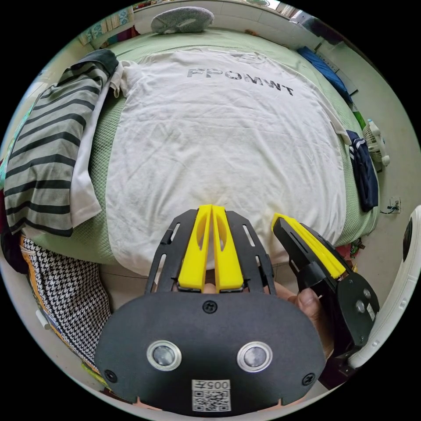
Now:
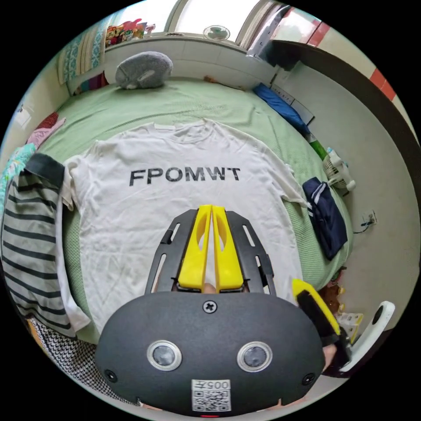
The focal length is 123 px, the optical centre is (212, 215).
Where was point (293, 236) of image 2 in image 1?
[340, 159]
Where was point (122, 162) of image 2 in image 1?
[179, 63]
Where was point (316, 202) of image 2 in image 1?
[357, 147]
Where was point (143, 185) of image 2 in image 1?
[202, 77]
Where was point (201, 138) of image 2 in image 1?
[255, 62]
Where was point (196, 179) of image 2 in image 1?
[254, 82]
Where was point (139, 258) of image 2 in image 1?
[194, 124]
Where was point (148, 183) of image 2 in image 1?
[208, 77]
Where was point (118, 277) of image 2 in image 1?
[161, 144]
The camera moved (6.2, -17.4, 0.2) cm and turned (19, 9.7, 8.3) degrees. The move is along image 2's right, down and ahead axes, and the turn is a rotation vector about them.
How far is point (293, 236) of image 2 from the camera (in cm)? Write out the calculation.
Same point in image 1: (340, 159)
Lens distortion: too large to triangulate
Depth by eye ≈ 30.4 cm
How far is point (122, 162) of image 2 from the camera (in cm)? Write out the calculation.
Same point in image 1: (179, 63)
Lens distortion: too large to triangulate
Depth by eye ≈ 26.0 cm
